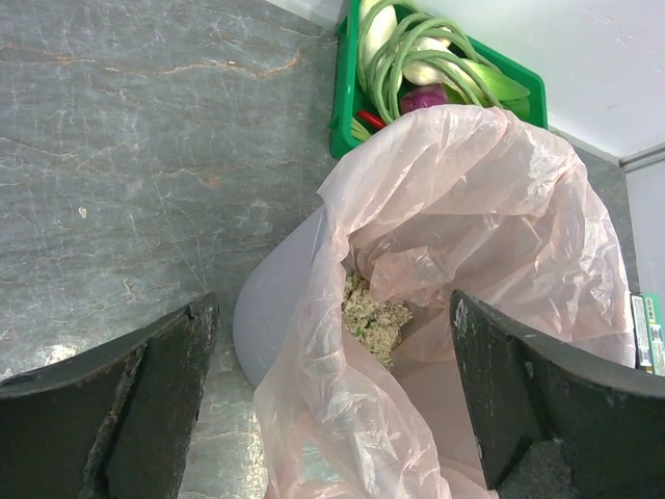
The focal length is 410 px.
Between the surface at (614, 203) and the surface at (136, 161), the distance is 34.6 in.
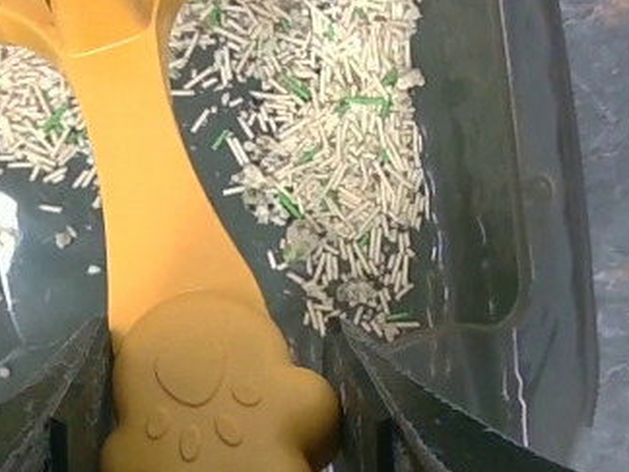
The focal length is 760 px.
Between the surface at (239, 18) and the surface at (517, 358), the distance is 6.0 in.
